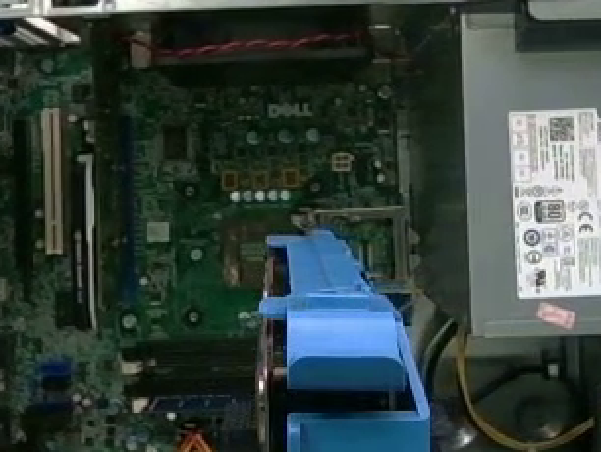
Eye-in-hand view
Tell me the distance from the viewpoint to pixel x=407, y=325.
A. 18.9 inches
B. 1.9 inches
C. 4.1 inches
D. 8.8 inches
A. 18.9 inches
If you measured straight from pixel x=105, y=282 to pixel x=515, y=293 with a ruler, what would you get?
A. 14.5 inches
B. 26.3 inches
C. 8.0 inches
D. 47.7 inches
C. 8.0 inches
Which object has the greater depth, pixel x=173, y=201 or pixel x=83, y=28?
A. pixel x=173, y=201
B. pixel x=83, y=28
A. pixel x=173, y=201
What distance is pixel x=515, y=293 from the camera at?
A. 6.0 inches
B. 60.8 inches
C. 28.1 inches
D. 13.0 inches
D. 13.0 inches
Camera distance of pixel x=594, y=158?
A. 38.6 inches
B. 22.2 inches
C. 12.8 inches
C. 12.8 inches
What's the distance from my viewpoint to pixel x=291, y=209?
A. 8.7 inches
B. 4.2 inches
C. 2.0 inches
D. 18.2 inches
D. 18.2 inches
